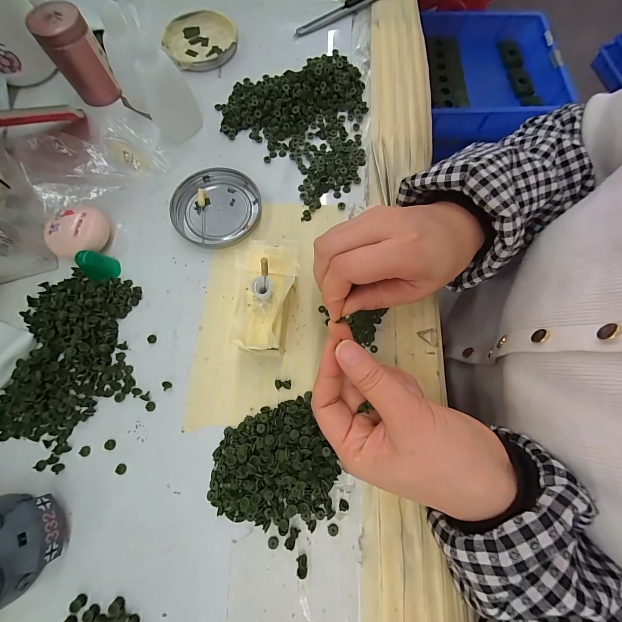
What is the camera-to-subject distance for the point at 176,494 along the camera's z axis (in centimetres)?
21.0

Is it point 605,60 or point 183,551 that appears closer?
point 183,551

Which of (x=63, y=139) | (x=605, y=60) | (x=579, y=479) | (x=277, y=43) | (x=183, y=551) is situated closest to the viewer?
(x=579, y=479)

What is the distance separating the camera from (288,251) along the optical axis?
22.7 cm

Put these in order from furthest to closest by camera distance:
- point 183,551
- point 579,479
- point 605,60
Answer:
point 605,60 → point 183,551 → point 579,479

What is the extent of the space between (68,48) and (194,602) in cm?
45.2

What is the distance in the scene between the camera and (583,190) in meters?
0.26

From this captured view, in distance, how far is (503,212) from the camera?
0.616 ft

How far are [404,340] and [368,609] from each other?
18.1 centimetres

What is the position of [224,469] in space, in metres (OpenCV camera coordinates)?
(-0.062, 0.113, 0.209)

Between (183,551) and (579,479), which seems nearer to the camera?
(579,479)

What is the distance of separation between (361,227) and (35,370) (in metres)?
0.26

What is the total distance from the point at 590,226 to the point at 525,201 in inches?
1.75

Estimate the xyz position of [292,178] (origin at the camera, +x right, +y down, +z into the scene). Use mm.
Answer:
(-18, -127, 283)

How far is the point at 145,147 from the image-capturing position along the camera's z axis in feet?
0.93

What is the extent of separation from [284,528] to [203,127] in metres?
0.36

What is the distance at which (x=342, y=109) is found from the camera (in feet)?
1.00

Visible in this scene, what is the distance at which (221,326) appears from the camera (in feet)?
0.80

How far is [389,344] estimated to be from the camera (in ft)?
0.79

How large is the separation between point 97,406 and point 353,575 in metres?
0.22

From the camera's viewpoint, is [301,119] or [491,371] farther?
[301,119]

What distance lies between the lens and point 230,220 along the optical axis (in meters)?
0.27

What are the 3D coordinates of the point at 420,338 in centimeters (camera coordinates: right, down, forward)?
(8.9, 2.2, 24.0)
